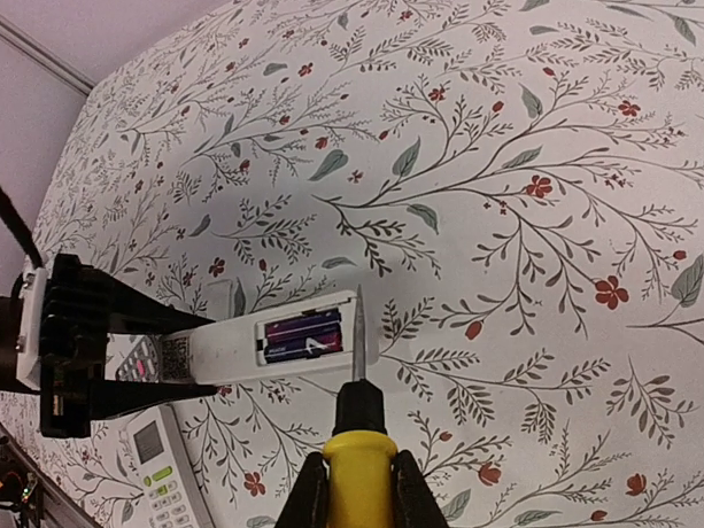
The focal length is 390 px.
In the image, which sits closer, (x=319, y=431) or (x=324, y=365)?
(x=324, y=365)

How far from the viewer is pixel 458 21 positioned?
28.1cm

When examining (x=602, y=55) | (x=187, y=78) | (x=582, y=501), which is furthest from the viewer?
(x=187, y=78)

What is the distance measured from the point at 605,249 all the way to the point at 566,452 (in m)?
0.11

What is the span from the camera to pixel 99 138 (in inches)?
20.87

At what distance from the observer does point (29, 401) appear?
41.3cm

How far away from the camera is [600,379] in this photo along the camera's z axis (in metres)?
0.17

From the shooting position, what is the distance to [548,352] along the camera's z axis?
18.5cm

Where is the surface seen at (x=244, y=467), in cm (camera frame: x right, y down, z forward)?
(-7.5, 14.0, 23.9)

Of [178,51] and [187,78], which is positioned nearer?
[187,78]

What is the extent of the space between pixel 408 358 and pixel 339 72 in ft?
0.81

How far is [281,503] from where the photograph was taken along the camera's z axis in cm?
21.9

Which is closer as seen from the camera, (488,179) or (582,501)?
(582,501)

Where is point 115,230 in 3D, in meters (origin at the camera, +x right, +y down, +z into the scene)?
(-0.278, -0.040, 0.403)

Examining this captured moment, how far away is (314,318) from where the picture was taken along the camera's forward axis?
7.28 inches

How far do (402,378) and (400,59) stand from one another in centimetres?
24.7

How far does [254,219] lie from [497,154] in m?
0.19

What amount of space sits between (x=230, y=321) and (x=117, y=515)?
27.4 cm

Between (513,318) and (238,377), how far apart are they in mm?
150

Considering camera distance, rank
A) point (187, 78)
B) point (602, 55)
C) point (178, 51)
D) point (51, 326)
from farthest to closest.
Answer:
point (178, 51) → point (187, 78) → point (602, 55) → point (51, 326)

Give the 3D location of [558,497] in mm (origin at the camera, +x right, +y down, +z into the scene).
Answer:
(106, 120, 157)

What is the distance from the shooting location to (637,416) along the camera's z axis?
0.15m

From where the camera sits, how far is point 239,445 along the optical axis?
24.6cm
